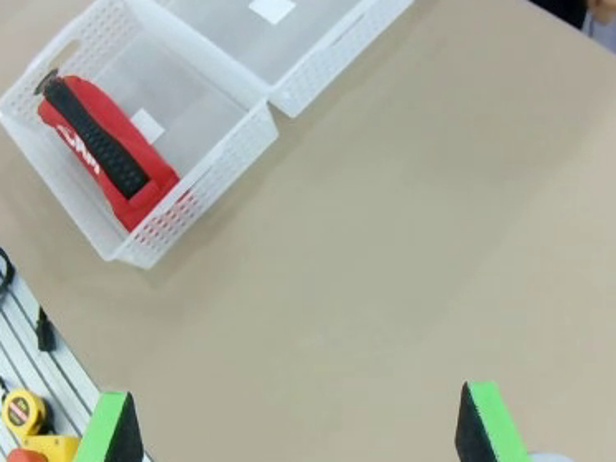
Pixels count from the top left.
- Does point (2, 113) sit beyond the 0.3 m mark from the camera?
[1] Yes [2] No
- [1] Yes
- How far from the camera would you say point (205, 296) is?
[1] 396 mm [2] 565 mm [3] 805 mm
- [2] 565 mm
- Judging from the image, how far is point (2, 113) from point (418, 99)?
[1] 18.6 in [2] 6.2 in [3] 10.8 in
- [1] 18.6 in
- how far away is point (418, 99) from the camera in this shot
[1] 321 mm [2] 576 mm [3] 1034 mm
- [2] 576 mm
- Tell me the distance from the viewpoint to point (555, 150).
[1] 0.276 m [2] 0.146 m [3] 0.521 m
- [3] 0.521 m
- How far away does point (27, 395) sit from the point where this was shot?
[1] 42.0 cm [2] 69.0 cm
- [2] 69.0 cm
